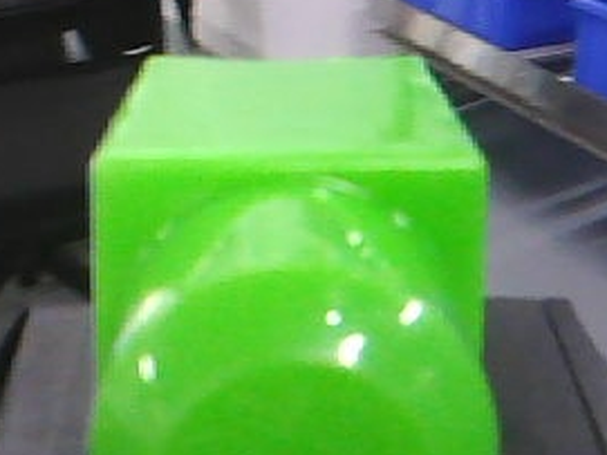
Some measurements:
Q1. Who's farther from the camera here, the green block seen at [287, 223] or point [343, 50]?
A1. Point [343, 50], I'd say.

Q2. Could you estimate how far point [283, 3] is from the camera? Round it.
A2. 2.41 metres.

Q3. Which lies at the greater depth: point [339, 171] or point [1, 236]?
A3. My answer is point [1, 236].

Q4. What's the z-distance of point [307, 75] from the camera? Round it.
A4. Maybe 0.11 metres.

